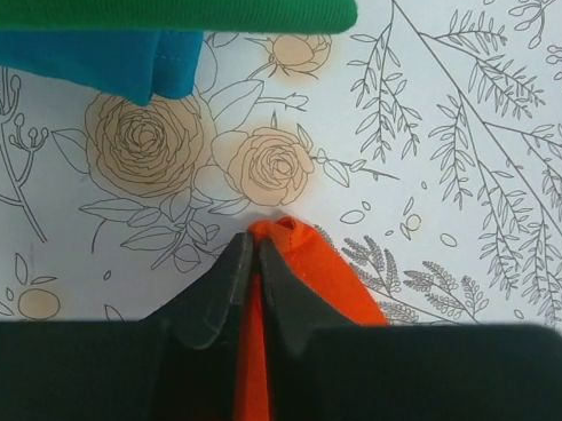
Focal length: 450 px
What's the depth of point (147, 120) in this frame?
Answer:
13.6cm.
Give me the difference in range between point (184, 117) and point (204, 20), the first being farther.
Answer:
6.7cm.
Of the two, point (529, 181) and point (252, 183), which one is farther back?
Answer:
Point (529, 181).
